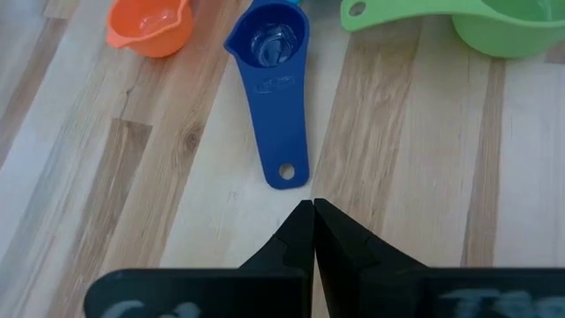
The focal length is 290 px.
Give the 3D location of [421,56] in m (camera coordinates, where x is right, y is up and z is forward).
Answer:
(0.090, 0.069, 0.187)

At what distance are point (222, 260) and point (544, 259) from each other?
179mm

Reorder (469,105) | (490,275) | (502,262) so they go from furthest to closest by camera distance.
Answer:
1. (469,105)
2. (502,262)
3. (490,275)

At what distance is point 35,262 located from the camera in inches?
8.43

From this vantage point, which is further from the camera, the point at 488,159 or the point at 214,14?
the point at 214,14

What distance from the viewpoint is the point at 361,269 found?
5.8cm

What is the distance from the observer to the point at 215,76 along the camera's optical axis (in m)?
0.22

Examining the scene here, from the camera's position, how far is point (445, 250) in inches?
6.20

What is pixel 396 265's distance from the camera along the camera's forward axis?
59 millimetres

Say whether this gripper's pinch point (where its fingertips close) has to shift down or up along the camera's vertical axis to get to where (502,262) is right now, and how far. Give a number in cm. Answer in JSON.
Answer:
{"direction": "down", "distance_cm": 3.4}

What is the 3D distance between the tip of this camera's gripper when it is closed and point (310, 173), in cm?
7.6

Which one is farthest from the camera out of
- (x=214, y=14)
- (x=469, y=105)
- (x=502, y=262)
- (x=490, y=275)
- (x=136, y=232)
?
(x=214, y=14)

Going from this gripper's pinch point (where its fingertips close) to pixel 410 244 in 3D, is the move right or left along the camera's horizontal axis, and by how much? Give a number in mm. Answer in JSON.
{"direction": "right", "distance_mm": 61}

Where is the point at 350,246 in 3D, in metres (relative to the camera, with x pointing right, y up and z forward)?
(0.016, -0.020, 0.068)

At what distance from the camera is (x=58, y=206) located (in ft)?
0.73

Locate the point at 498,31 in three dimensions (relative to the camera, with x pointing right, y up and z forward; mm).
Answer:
(115, 70, 152)

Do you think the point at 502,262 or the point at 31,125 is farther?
the point at 31,125

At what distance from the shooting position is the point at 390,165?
17.5cm

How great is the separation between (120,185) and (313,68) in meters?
0.17

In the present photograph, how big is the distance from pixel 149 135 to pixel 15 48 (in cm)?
19.4

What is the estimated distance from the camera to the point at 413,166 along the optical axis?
17.2 cm

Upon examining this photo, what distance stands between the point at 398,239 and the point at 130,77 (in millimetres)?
239

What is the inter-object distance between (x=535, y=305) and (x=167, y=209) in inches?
7.93

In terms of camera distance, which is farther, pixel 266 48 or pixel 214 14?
pixel 214 14

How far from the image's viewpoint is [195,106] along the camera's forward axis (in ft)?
0.71

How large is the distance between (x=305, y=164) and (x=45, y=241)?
0.686 feet

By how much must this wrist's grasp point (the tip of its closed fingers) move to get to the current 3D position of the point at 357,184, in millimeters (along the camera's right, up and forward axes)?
(34, 6, 67)
